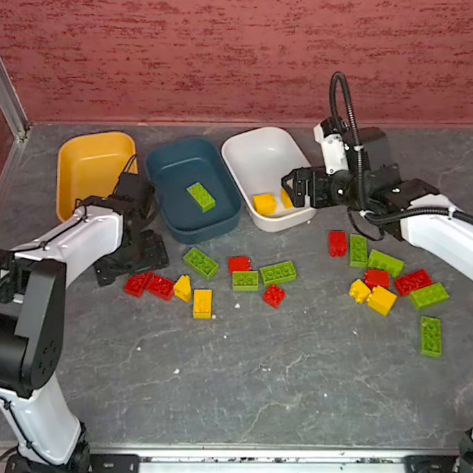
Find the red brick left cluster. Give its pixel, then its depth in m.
(161, 288), 0.946 m
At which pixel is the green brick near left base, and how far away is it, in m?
(206, 202), 1.073 m
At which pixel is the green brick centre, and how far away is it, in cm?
(284, 272), 96.5 cm
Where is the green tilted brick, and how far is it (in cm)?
(195, 257), 98.5 cm
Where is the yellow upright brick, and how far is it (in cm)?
(202, 299), 94.0 cm
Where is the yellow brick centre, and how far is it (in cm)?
(264, 204), 105.6 cm
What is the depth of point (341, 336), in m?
0.91
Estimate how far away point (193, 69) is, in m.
1.14
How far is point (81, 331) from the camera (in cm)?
91.2
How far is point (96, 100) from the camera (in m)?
1.23
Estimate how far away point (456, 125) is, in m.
1.26
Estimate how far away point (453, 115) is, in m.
1.26
